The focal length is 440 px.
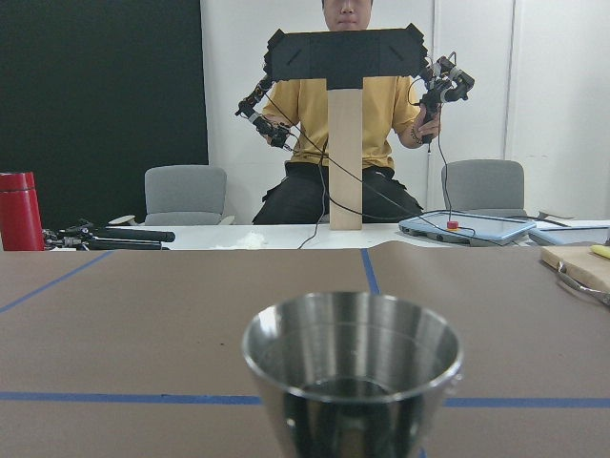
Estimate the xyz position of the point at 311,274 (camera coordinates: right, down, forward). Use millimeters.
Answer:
(7, 55, 570)

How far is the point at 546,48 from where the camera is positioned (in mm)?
2368

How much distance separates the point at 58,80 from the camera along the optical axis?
2.309 meters

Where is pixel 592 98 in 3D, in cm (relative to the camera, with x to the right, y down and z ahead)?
(157.1, -72.7, 241.5)

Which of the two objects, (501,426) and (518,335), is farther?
(518,335)

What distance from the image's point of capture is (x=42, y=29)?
2250mm

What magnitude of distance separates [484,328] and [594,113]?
101.81 inches

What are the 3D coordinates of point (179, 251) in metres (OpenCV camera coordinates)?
(-0.199, 0.031, 0.699)

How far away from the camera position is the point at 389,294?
0.494 metres

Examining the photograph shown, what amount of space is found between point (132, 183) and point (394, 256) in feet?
6.912

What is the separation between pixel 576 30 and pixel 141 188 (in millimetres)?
2488

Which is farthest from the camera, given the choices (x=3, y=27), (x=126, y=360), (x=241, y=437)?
(x=3, y=27)

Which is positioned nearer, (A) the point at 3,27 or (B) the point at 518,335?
(B) the point at 518,335

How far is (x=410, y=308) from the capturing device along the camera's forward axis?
0.301 m

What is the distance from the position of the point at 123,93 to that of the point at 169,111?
0.817 feet

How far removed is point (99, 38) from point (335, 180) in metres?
1.740

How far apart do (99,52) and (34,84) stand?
15.14 inches

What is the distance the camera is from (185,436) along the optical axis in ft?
0.891

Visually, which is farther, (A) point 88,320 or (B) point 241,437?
(A) point 88,320

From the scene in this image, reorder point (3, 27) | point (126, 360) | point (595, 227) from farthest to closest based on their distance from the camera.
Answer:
1. point (3, 27)
2. point (595, 227)
3. point (126, 360)

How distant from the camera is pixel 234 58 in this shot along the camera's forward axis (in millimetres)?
2410

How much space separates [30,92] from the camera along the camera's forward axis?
2.317 m

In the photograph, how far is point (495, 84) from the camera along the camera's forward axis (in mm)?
2413
